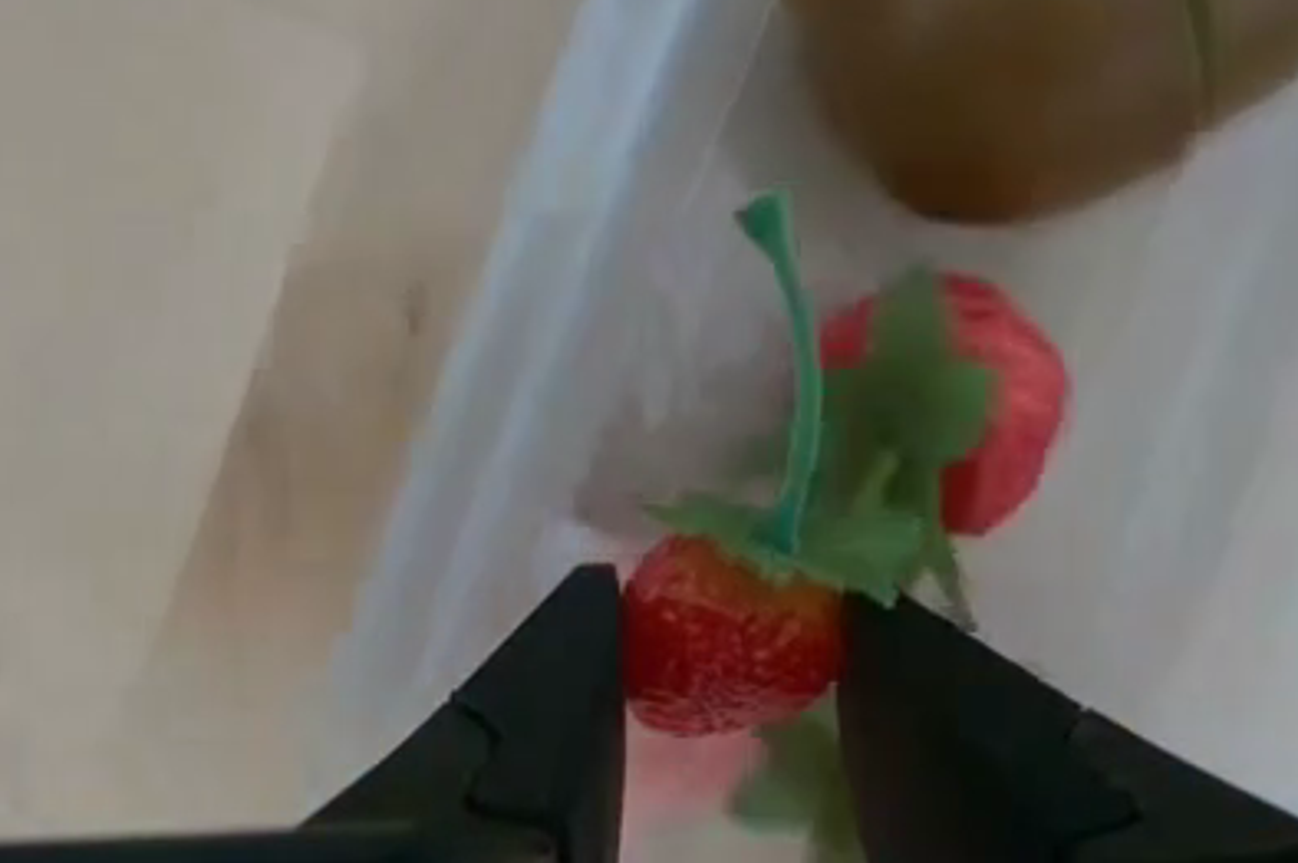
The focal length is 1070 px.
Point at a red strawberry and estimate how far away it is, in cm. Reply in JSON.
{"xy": [726, 634], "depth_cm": 9.6}
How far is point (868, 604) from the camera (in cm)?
9.7
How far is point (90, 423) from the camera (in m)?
0.130
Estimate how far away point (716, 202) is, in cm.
14.0
